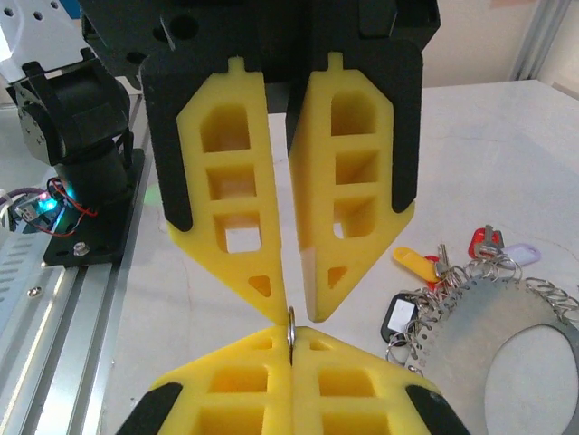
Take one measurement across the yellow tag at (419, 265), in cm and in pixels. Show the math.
Actual size: about 4.4 cm
Edge pixels: (395, 248), (437, 277)
Apparent size = sqrt((437 - 395)^2 + (277 - 248)^2) = 51 px
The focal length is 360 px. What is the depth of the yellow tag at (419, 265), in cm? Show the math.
Depth = focal length * actual size / apparent size = 360 * 4.4 / 51 = 31.1 cm
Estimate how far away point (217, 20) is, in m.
0.08
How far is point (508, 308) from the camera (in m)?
0.28
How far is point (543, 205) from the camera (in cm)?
38.9
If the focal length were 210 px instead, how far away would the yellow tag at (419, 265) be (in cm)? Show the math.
Depth = focal length * actual size / apparent size = 210 * 4.4 / 51 = 18.1 cm
